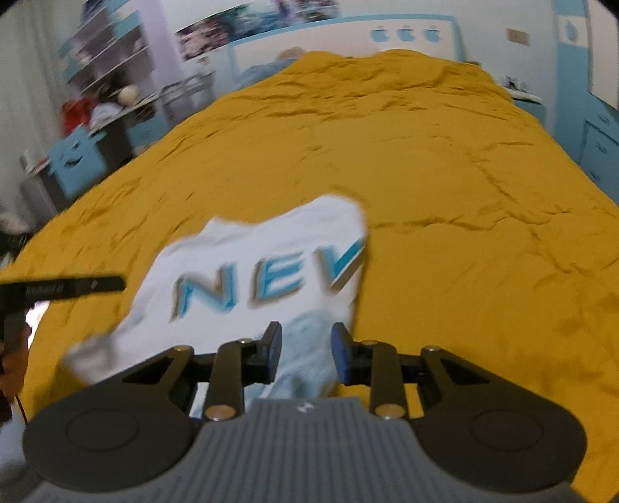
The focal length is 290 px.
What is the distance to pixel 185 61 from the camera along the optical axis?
69.80 inches

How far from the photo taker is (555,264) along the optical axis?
0.818ft

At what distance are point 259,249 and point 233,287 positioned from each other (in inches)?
2.61

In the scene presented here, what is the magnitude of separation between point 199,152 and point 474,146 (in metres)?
0.804

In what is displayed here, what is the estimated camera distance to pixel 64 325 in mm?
321

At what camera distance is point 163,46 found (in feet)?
5.212

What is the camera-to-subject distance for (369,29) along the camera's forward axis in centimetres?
135.4

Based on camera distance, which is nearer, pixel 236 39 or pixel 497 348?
pixel 497 348

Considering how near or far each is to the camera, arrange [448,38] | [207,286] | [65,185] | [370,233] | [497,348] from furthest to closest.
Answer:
[65,185]
[448,38]
[370,233]
[207,286]
[497,348]

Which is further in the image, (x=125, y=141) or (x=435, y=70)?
(x=125, y=141)

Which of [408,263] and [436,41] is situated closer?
[408,263]

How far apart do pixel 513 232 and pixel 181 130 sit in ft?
3.986

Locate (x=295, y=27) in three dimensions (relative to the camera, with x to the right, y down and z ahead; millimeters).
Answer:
(-72, -1561, 1460)

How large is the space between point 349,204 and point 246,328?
0.669 ft

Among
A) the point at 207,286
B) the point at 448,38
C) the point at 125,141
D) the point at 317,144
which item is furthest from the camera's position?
the point at 125,141

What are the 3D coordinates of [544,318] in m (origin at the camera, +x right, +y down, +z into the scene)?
(0.218, 0.052, 0.195)

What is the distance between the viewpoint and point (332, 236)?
1.036ft

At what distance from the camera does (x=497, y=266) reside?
273 mm

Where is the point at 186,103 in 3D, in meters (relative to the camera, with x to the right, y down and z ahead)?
(-0.894, -1.172, 1.781)

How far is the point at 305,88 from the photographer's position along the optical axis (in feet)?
4.069

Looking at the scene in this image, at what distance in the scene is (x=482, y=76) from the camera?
104.6 cm

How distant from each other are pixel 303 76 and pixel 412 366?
1.540 meters

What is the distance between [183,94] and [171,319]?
189.0 centimetres
